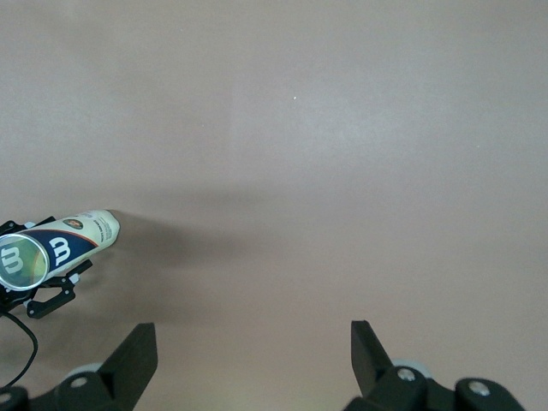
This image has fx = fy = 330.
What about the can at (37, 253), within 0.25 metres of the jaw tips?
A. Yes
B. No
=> B.
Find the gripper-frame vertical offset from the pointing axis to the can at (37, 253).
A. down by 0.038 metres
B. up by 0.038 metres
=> A.
